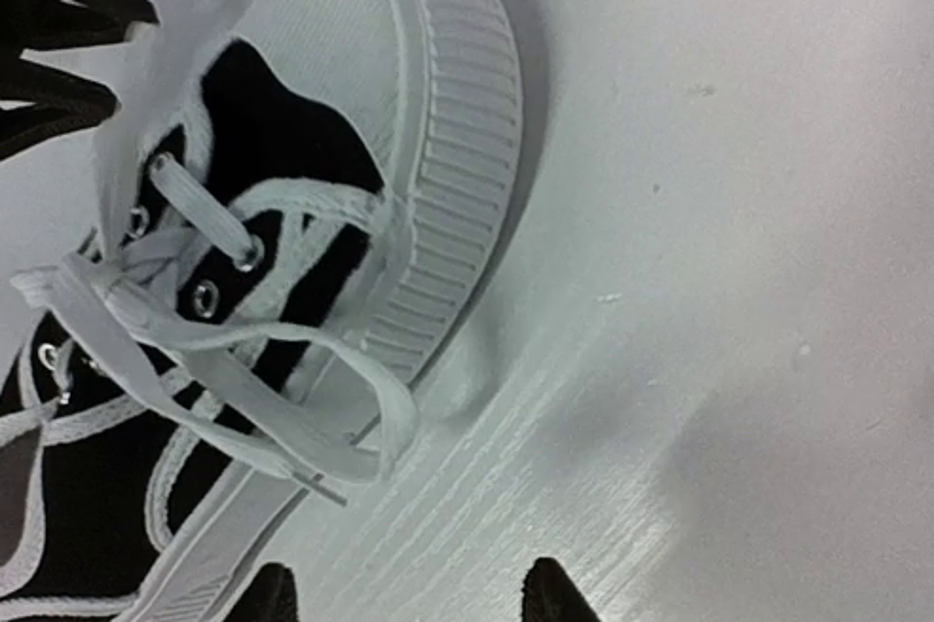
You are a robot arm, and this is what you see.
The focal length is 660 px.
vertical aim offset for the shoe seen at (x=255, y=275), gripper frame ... Up 2.2 centimetres
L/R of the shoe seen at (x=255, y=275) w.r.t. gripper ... Left
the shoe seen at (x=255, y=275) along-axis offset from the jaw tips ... 6.2 centimetres
